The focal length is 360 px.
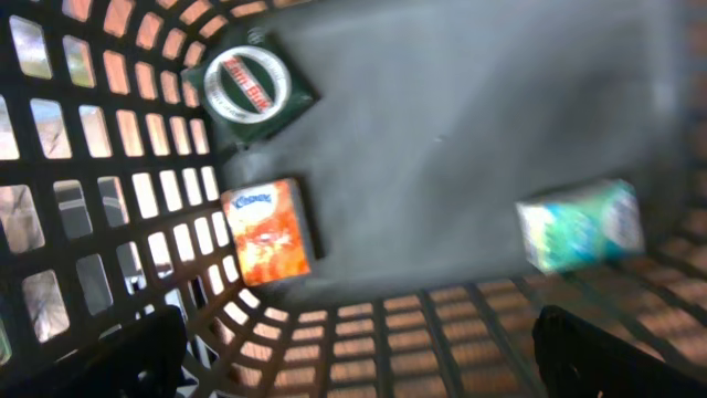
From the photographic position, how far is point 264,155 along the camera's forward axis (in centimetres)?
28.8

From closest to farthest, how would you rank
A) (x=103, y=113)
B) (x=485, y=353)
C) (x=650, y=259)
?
(x=103, y=113), (x=485, y=353), (x=650, y=259)

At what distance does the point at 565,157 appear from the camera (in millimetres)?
280

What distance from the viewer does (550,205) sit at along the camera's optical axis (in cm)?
26.3

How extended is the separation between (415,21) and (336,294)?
8.76 inches

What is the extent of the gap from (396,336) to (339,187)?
0.120 m

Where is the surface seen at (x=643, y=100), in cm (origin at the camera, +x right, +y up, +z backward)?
(22.2, 7.7, -27.4)

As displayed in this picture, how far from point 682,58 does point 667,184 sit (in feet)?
0.306

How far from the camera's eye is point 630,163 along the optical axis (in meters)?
0.278

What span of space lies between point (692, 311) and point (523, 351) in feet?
0.357

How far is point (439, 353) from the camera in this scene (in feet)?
0.697

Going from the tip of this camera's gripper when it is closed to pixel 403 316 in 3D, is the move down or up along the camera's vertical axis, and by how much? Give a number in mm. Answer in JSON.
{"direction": "down", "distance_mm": 50}

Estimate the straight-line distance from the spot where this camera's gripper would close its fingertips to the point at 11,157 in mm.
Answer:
149

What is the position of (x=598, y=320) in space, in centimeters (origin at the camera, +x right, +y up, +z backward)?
(14.9, -7.4, -21.8)

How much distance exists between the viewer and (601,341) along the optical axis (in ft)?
0.234

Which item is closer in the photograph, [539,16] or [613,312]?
[613,312]

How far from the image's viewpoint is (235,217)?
266 millimetres

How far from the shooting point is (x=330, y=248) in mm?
294

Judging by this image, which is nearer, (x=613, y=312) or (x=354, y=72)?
(x=613, y=312)

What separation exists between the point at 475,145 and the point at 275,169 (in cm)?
16.0

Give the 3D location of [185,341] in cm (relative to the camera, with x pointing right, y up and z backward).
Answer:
(-4.8, -3.9, -9.9)

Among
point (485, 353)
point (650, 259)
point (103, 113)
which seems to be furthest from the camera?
point (650, 259)

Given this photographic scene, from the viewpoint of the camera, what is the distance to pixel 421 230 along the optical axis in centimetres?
28.9

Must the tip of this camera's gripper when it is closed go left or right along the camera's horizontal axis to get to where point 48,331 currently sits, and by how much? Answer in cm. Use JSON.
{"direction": "left", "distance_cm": 12.0}

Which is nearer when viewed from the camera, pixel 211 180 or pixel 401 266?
pixel 211 180

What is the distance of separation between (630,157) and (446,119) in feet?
0.481

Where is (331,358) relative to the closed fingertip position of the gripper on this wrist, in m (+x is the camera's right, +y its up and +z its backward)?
(-0.014, -0.066, -0.129)
